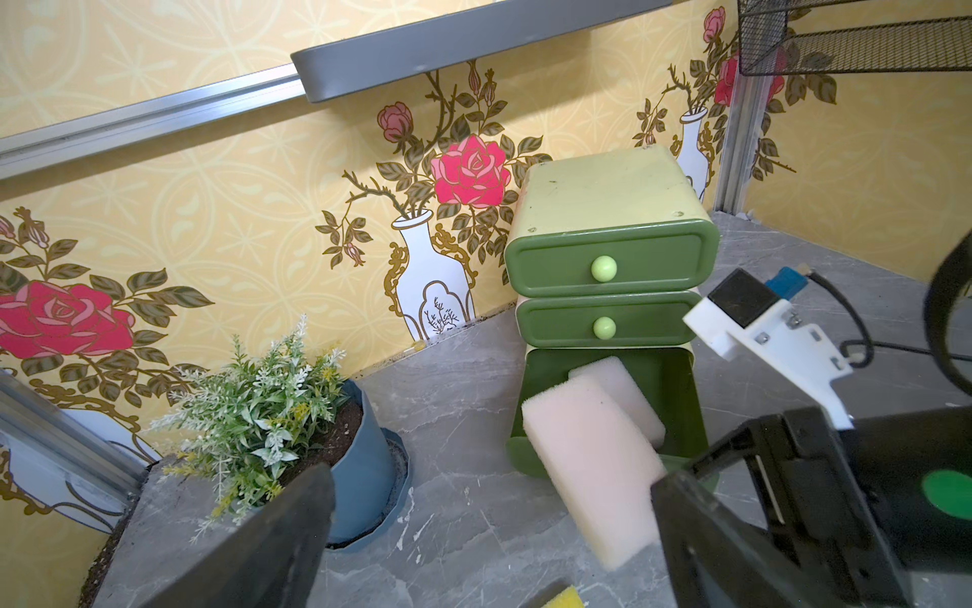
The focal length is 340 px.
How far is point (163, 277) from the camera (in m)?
0.434
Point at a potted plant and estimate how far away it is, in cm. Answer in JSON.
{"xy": [275, 414], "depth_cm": 29.3}
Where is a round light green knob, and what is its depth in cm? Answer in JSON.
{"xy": [605, 267], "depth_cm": 30.6}
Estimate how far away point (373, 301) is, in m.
0.560
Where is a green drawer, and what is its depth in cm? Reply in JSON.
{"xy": [555, 321], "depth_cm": 36.1}
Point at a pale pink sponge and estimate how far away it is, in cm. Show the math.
Location: (602, 463)
Endpoints: (557, 492), (647, 440)
Apparent size = sqrt((647 - 557)^2 + (492 - 440)^2) = 104 px
Physical size: about 7.1 cm
Depth = focal length * physical size / apparent size = 340 * 7.1 / 104 = 23.2 cm
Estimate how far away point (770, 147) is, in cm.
65.0
